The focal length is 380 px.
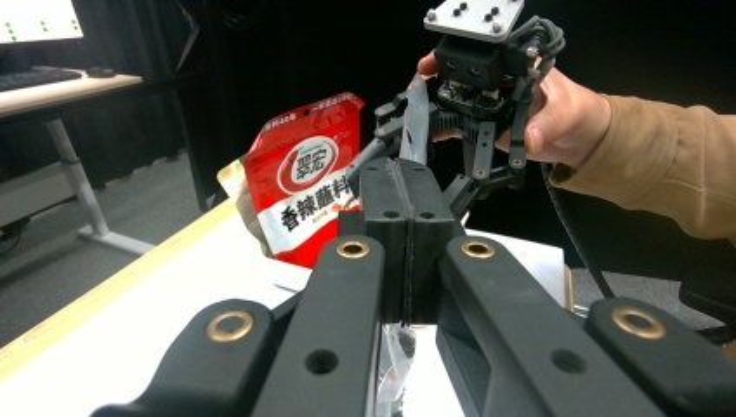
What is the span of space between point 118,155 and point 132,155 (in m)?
0.084

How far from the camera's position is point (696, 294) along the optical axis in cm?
45.4

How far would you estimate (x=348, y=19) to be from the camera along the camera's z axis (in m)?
1.202

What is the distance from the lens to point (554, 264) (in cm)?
51.0

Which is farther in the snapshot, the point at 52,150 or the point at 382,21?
the point at 52,150

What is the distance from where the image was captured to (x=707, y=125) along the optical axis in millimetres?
303

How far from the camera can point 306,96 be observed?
140.9 centimetres

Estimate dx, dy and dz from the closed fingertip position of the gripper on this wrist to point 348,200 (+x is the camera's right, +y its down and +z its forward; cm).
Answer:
(-3.1, -0.6, 39.1)

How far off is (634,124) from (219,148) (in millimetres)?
1493

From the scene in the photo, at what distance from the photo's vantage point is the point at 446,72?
0.268 m

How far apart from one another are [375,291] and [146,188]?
8.327 ft

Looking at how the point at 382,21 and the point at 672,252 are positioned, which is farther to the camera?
the point at 672,252

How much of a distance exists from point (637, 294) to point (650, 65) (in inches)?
35.17

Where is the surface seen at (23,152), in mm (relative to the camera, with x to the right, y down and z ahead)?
(-1650, -273, 1792)

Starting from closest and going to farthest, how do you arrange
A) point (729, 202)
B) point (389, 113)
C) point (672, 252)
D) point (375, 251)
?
point (375, 251), point (389, 113), point (729, 202), point (672, 252)

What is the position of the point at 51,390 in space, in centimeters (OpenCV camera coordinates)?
(-30.0, 17.1, 35.5)

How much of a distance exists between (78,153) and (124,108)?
36.8cm

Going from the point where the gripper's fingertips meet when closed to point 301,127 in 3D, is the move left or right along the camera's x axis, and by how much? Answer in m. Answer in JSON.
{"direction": "left", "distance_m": 0.075}

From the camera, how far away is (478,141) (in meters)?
0.249

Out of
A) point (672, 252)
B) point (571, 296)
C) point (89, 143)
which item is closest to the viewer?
point (571, 296)

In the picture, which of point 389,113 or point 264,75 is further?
point 264,75

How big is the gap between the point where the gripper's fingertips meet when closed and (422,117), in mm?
168

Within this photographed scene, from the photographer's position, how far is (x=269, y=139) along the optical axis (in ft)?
1.237

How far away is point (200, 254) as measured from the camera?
541 millimetres

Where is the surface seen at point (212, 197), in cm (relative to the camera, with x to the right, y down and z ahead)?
(-67.5, -5.1, 163.7)

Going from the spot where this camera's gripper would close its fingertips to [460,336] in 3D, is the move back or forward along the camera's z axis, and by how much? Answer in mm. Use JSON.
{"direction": "back", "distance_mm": 26}

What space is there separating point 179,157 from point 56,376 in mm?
2570
